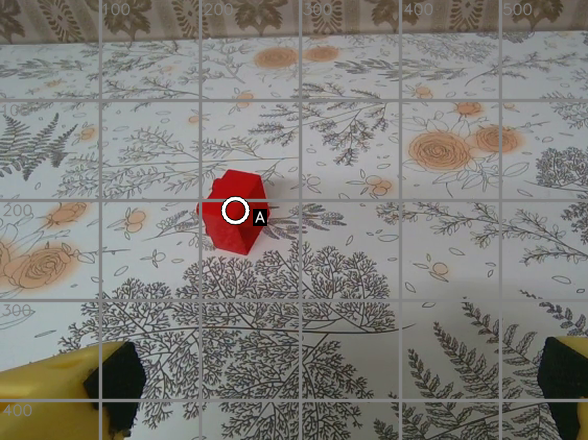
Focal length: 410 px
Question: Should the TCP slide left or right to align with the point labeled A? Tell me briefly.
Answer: The answer is left.

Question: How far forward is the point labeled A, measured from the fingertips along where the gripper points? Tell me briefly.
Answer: Roughly 11.0cm.

